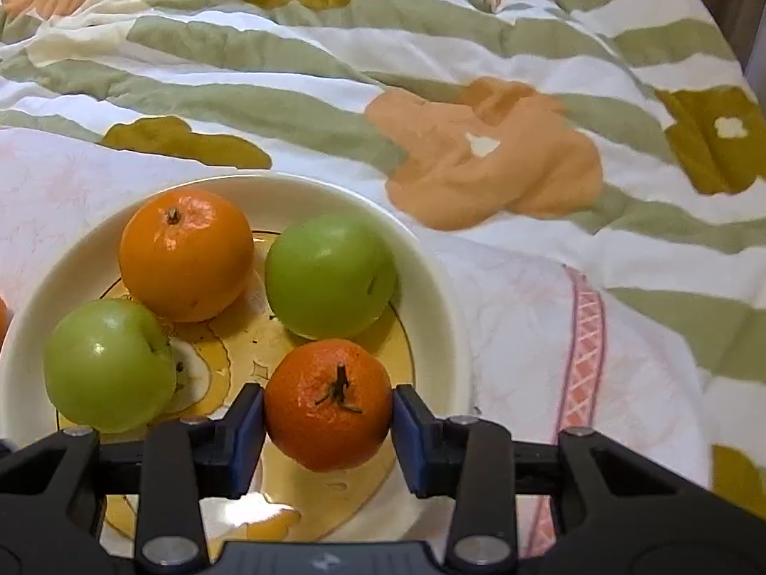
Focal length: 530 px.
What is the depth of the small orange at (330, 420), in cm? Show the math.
Physical size ≈ 3.3 cm
Opposite edges: (320, 341), (336, 468)
Size in pixels = √((336 - 320)² + (468 - 341)²) = 128 px
Distance from the camera = focal length · physical size / size in pixels = 530 · 3.3 / 128 = 13.7 cm
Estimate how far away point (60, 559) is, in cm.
5.0
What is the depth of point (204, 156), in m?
0.58
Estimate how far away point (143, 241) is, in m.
0.22
